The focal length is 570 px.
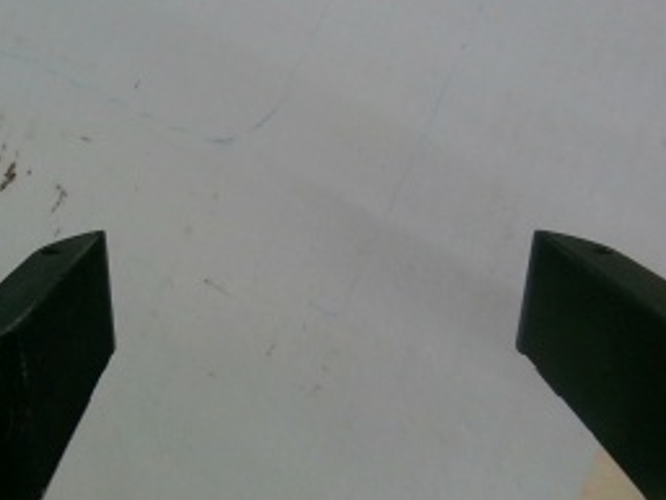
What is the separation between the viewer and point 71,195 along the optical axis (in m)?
0.279

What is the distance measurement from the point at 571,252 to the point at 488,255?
174 mm

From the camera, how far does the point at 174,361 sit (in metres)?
0.266

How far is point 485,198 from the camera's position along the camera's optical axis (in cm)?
27.1

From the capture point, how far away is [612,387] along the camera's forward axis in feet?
0.287

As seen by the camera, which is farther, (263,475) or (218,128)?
(218,128)

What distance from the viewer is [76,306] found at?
0.275 feet

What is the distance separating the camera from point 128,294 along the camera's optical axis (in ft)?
0.889

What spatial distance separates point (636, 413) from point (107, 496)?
0.247 meters

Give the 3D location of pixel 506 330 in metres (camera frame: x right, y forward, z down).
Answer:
(0.076, 0.263, 0.035)

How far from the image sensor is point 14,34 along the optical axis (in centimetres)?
29.4

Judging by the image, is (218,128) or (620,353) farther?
(218,128)

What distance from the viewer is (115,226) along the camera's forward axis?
0.906 ft

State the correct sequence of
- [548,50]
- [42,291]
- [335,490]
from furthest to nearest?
[548,50] > [335,490] > [42,291]

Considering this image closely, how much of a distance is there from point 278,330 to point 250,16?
163 millimetres

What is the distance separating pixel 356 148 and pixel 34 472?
227 millimetres

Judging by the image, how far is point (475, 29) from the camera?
284 mm

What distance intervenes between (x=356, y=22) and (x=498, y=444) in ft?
0.692

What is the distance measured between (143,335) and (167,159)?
0.090 m

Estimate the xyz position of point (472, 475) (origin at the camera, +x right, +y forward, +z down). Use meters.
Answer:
(0.059, 0.254, 0.097)

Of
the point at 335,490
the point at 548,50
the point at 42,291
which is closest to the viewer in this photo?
the point at 42,291

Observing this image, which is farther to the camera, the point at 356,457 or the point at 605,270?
the point at 356,457

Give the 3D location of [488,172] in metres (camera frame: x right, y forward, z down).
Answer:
(0.072, 0.273, -0.037)
